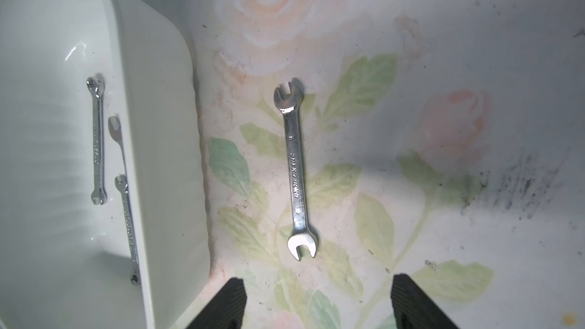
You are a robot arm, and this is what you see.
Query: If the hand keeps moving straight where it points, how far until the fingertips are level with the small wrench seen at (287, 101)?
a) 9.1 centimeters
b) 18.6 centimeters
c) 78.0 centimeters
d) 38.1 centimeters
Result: a
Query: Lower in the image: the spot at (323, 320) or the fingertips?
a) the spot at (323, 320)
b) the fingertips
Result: a
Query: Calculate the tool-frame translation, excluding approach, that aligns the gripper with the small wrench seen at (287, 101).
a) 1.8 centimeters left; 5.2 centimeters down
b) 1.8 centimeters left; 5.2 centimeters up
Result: b
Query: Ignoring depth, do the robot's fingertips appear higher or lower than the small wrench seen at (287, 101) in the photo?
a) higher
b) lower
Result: b
